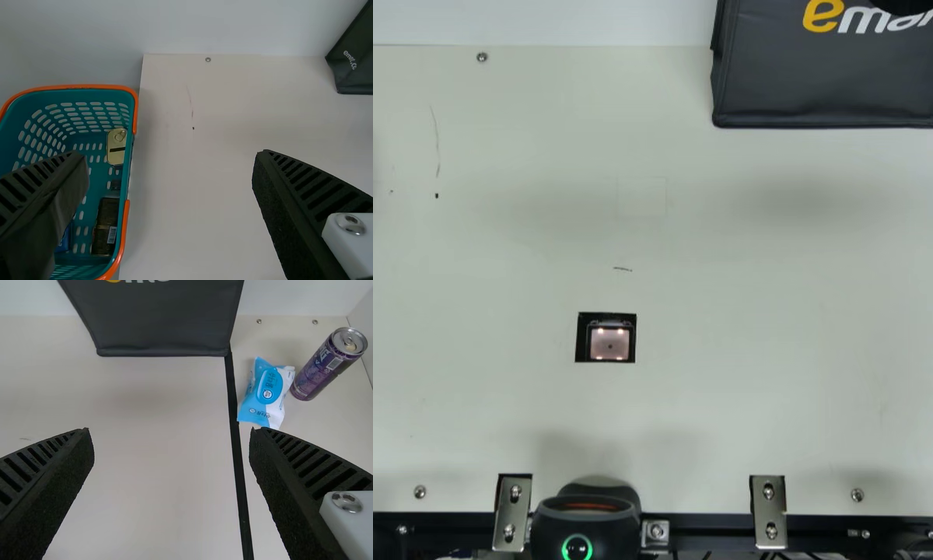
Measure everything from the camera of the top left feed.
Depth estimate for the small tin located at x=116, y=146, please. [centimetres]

roughly 57.8 cm

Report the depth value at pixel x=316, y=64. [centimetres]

roughly 58.7 cm

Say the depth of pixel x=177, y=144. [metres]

roughly 0.487 m

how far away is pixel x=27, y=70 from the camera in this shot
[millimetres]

roughly 641 mm

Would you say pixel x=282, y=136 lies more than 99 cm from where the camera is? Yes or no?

no

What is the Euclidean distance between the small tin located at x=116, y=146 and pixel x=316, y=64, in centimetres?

roughly 55.7 cm

